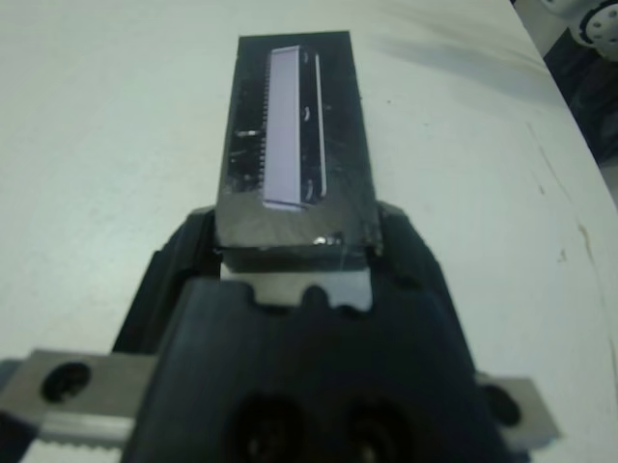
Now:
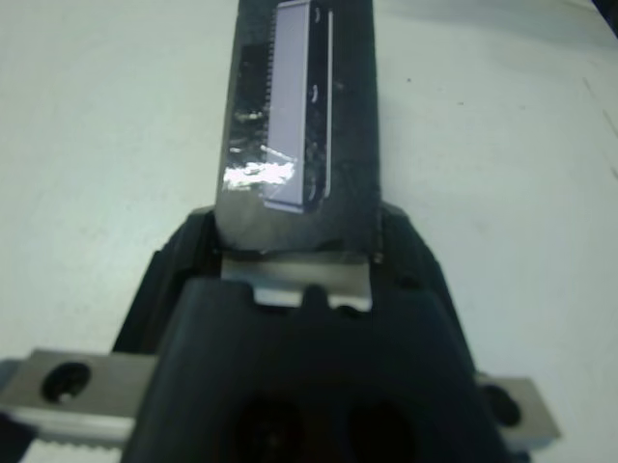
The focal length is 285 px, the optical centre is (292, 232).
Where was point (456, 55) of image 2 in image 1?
[425, 95]
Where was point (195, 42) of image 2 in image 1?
[229, 55]
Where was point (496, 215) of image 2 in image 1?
[439, 203]
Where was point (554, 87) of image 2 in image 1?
[497, 126]
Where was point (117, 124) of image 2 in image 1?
[162, 100]
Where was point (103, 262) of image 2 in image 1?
[142, 190]
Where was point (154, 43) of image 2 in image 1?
[198, 50]
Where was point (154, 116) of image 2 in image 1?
[192, 99]
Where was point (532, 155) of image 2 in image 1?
[472, 168]
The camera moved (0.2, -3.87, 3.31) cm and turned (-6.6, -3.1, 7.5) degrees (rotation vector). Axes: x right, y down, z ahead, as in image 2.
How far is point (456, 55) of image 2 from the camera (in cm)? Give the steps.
Same point in image 1: (425, 95)
Lens distortion: small
Corrected for the turn = (425, 95) rotated by (6.6, 3.1, -7.5) degrees = (431, 28)
Parallax in y = 28 − 55 = -27 px
Pixels from centre = 28 − 232 = -204 px
Depth = (focal length × move down − pixels from centre × move ahead) / parallax = (285 × (-3.87) − (-204) × 3.31) / (-27) = (-1102.95 − (-675.24)) / (-27) = -427.71 / (-27) = 15.8 cm
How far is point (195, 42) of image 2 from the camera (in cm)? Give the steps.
Same point in image 1: (229, 55)
Lens distortion: small
Corrected for the turn = (229, 55) rotated by (6.6, 3.1, -7.5) degrees = (214, 18)
Parallax in y = 18 − 42 = -24 px
Pixels from centre = 18 − 232 = -214 px
Depth = (focal length × move down − pixels from centre × move ahead) / parallax = (285 × (-3.87) − (-214) × 3.31) / (-24) = (-1102.95 − (-708.34)) / (-24) = -394.61 / (-24) = 16.4 cm
